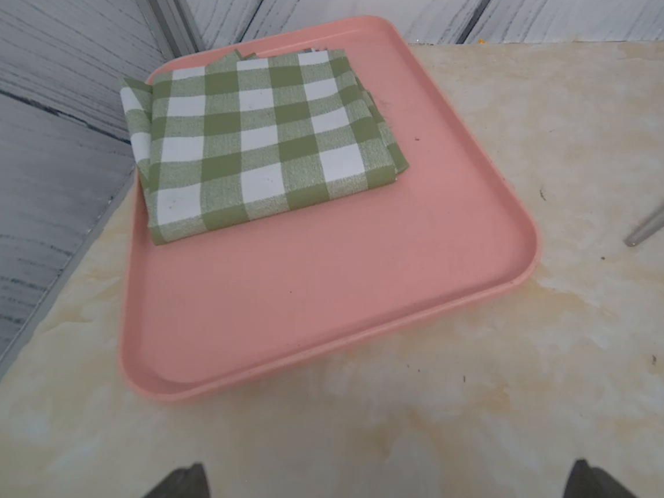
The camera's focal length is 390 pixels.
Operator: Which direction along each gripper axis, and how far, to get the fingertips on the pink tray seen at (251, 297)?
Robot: left 63 millimeters; down 24 millimeters; forward 111 millimeters
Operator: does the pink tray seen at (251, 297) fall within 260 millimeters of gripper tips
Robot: yep
